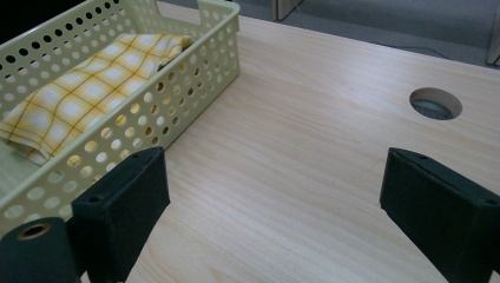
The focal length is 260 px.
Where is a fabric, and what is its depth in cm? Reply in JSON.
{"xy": [66, 106], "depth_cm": 26.5}
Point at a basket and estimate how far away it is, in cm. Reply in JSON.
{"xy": [151, 117], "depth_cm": 23.2}
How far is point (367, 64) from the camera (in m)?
0.324
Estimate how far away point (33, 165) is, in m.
0.276
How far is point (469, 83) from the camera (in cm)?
28.7
